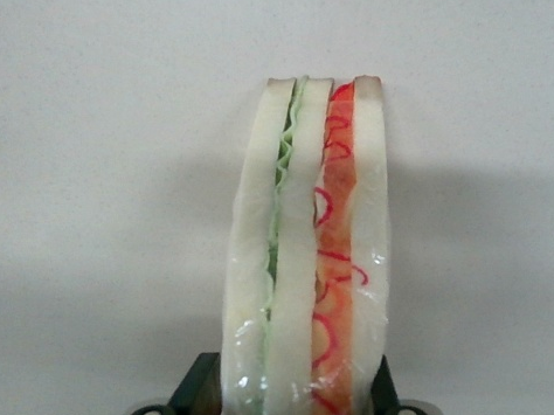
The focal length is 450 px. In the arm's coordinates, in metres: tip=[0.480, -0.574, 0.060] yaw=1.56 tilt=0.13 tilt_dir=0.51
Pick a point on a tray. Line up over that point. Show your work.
Tray: at (537, 66)
Spot straight below the gripper: (294, 374)
Error right in the image ≈ 0.106 m
Error up in the image ≈ 0.108 m
Image right, in the arm's axes = (cos(yaw), sin(yaw)) = (cos(1.56), sin(1.56)) = (0.011, 1.000)
Image up, in the arm's axes = (-sin(yaw), cos(yaw)) = (-1.000, 0.011)
Move = error right × image right + error up × image up = 0.106 × (0.011, 1.000) + 0.108 × (-1.000, 0.011) = (-0.107, 0.107) m
New position = tip + move = (0.480, -0.574) + (-0.107, 0.107) = (0.373, -0.467) m
Length of the move = √((-0.107)² + 0.107²) = 0.151 m
Lined up to begin with (within 0.02 m)? 0.151 ≥ 0.02, so no
